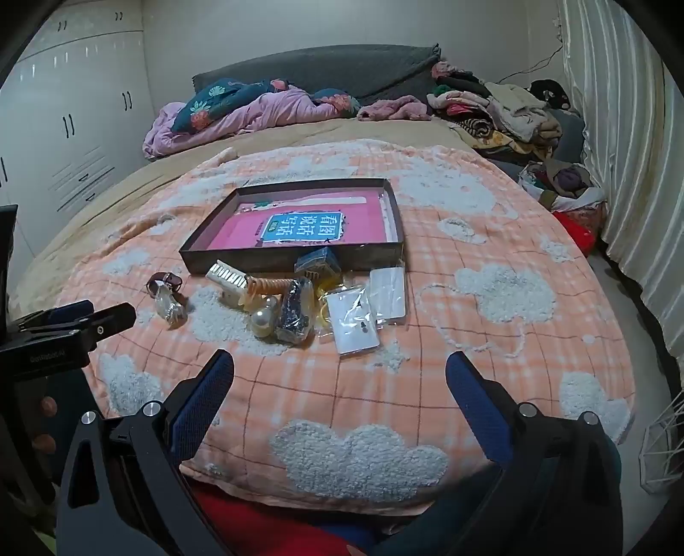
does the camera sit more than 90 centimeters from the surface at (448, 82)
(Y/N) Y
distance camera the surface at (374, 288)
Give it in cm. 28.7 centimeters, roughly.
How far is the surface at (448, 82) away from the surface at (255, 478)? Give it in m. Looks like 2.106 meters.
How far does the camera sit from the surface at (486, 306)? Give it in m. It's about 0.267 meters away.
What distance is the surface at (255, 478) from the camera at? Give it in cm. 18.5 centimeters.
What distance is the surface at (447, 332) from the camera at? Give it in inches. It's roughly 9.6 inches from the lens.
